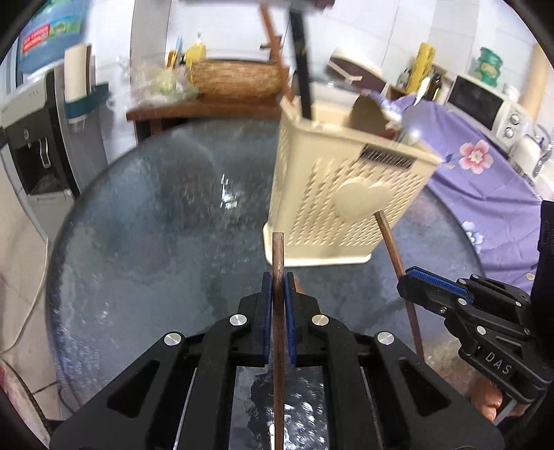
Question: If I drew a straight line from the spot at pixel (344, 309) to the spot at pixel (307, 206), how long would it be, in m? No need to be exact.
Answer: The estimated distance from the spot at pixel (307, 206) to the spot at pixel (344, 309) is 0.12 metres.

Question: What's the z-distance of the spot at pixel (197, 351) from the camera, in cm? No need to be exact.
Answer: The spot at pixel (197, 351) is at a depth of 7 centimetres.

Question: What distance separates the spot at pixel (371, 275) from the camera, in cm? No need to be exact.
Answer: From where the picture was taken, the spot at pixel (371, 275) is about 24 centimetres away.

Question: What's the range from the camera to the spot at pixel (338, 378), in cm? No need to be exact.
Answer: From the lens, the spot at pixel (338, 378) is about 5 centimetres away.

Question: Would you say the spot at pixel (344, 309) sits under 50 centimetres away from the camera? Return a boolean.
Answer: true

